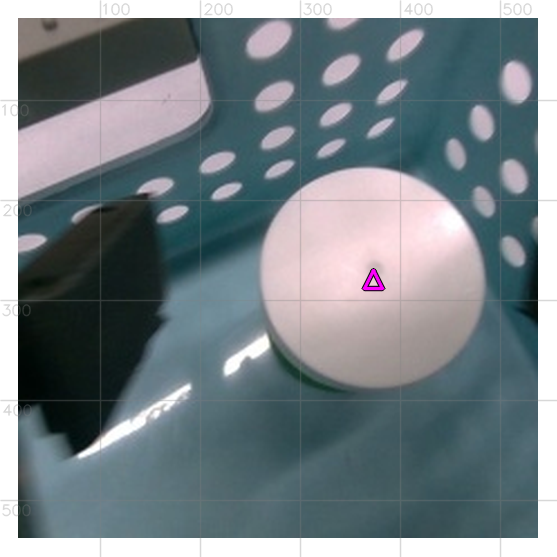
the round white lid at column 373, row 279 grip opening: 4.0 cm.
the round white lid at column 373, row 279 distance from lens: 8.7 cm.
